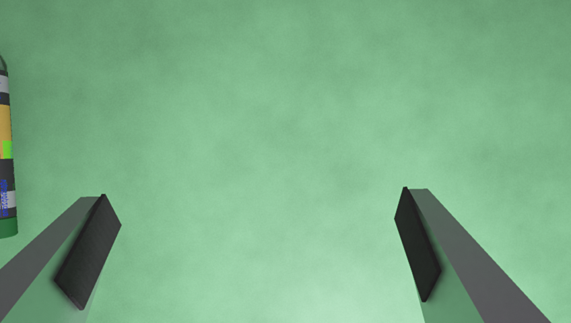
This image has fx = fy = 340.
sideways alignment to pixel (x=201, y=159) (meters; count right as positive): -0.05
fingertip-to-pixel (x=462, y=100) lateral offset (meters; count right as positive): 0.14
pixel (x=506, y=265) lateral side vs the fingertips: right
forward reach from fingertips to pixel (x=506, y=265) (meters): 0.07
